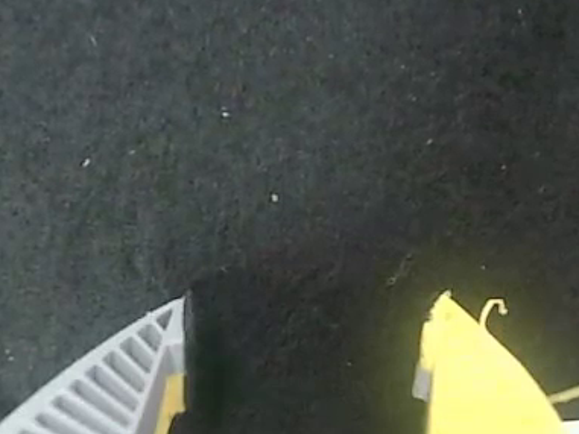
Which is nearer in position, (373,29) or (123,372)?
(123,372)

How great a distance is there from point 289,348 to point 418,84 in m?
0.061

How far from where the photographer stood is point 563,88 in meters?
0.151

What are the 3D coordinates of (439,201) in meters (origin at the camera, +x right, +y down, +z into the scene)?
(0.031, -0.003, 0.146)

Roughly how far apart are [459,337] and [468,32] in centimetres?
6.8

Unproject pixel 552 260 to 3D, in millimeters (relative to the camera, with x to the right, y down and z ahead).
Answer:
(56, 9, 150)

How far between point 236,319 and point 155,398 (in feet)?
0.119

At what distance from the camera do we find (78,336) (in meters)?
0.133

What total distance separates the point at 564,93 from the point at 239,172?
0.072 meters

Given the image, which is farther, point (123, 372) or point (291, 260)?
point (291, 260)

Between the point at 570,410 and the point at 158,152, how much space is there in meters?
0.102

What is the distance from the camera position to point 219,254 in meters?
0.138

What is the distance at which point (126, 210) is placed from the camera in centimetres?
13.5

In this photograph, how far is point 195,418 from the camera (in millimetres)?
137

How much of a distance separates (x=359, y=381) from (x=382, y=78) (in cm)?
6.3

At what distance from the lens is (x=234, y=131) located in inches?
5.48

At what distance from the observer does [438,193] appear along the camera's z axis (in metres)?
0.146

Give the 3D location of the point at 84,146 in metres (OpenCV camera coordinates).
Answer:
(-0.040, -0.014, 0.134)

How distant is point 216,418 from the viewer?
5.41 inches

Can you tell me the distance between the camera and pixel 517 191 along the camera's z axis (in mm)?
149
